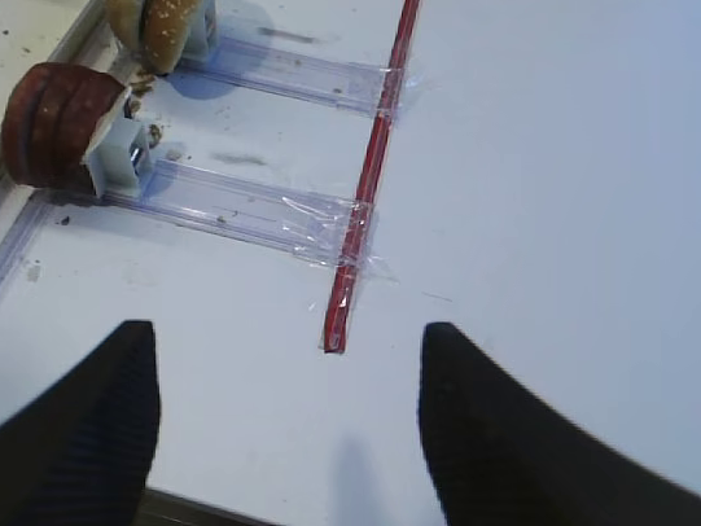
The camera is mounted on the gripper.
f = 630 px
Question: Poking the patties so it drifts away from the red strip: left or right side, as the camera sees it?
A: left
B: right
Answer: B: right

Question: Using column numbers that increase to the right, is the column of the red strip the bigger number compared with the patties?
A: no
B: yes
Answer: B: yes

